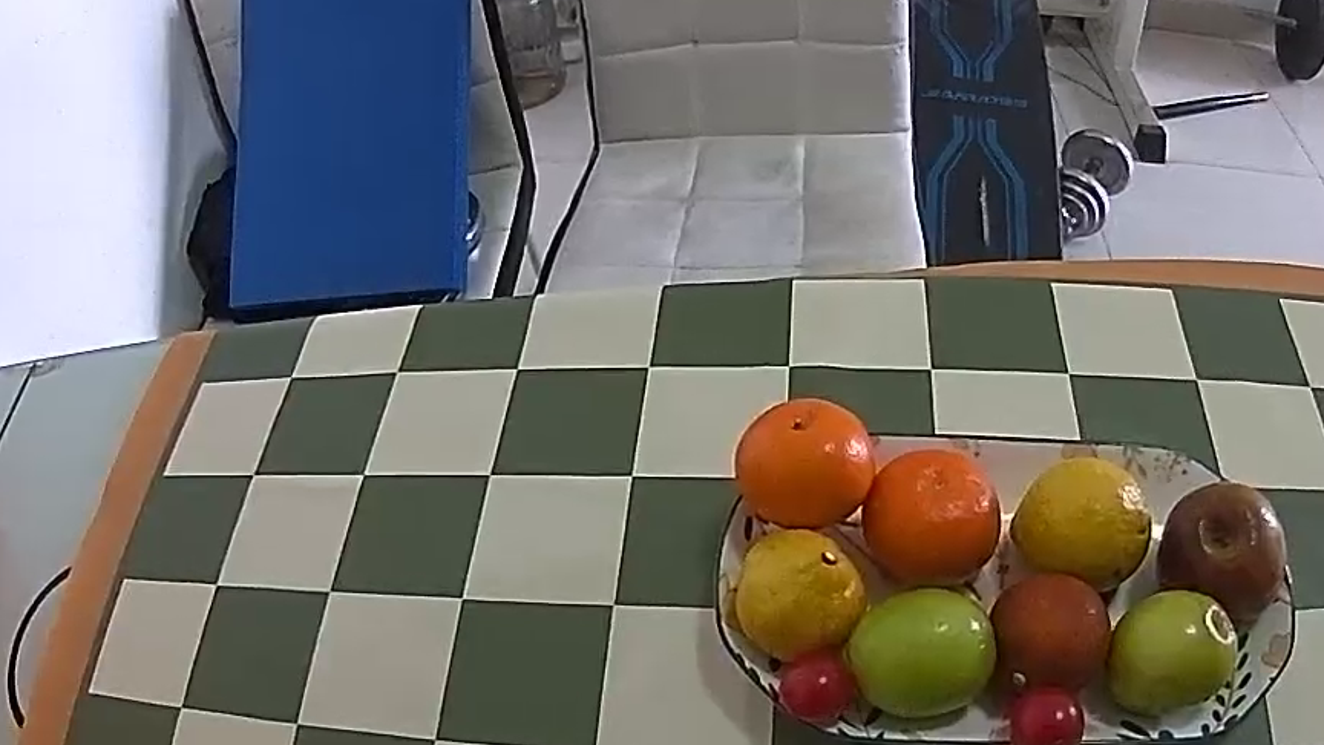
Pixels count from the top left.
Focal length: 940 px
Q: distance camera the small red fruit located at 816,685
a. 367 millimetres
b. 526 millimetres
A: a. 367 millimetres
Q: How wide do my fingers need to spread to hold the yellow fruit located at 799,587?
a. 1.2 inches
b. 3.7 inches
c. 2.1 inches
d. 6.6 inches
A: c. 2.1 inches
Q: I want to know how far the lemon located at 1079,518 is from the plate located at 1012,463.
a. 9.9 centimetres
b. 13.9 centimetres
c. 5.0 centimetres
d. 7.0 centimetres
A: d. 7.0 centimetres
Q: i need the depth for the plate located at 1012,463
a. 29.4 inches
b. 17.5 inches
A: b. 17.5 inches
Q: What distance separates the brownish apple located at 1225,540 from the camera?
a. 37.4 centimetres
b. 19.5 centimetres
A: a. 37.4 centimetres
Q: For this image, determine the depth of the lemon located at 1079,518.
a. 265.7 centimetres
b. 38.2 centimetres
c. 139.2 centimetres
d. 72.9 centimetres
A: b. 38.2 centimetres
